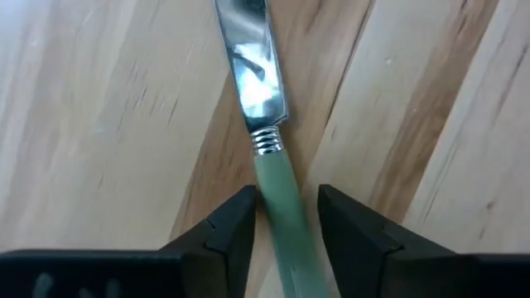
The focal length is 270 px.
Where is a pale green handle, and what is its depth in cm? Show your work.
Location: (296, 256)
Endpoints: (273, 230), (307, 222)
Apparent span = sqrt((307 - 273)^2 + (230 - 222)^2) = 35 px
Actual span ≈ 1.2 cm
Distance from the camera = focal length * actual span / apparent span = 270 * 1.2 / 35 = 9.3 cm
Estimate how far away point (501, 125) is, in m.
0.09
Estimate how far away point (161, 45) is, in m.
0.09
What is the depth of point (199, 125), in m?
0.10
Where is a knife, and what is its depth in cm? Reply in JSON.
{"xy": [243, 16], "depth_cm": 8.8}
